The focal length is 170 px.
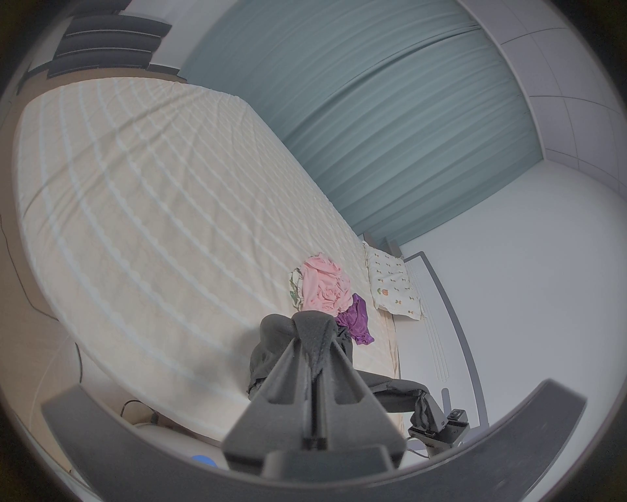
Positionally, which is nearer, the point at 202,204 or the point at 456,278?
the point at 202,204

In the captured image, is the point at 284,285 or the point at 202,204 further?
the point at 284,285

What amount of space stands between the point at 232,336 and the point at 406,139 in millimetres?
1788

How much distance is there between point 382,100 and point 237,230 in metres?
1.601

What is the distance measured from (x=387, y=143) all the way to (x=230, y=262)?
158.6 centimetres

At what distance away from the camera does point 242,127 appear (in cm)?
78.6

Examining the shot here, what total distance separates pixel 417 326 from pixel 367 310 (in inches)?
17.28

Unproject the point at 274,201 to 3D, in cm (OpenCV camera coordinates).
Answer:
(-16.2, -20.7, 69.2)

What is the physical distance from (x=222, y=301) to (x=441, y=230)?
6.394 ft

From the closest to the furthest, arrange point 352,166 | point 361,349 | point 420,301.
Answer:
point 361,349
point 420,301
point 352,166

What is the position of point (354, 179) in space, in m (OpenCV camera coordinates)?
(0.401, -0.676, 1.525)

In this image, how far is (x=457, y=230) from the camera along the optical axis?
1.328m

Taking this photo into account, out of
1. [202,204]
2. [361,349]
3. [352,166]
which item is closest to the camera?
[202,204]

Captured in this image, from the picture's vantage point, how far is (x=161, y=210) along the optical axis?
298mm

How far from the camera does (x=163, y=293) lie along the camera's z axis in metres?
0.245

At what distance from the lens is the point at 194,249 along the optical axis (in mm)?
336

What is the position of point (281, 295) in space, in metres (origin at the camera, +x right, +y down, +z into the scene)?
(-0.090, 0.133, 0.484)

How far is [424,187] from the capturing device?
4.634 ft

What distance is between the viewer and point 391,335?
101.6 centimetres

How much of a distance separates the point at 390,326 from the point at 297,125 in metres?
1.836

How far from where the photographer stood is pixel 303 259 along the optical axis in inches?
25.98

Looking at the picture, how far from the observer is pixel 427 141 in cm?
117.9

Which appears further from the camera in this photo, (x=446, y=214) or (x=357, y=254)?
(x=446, y=214)
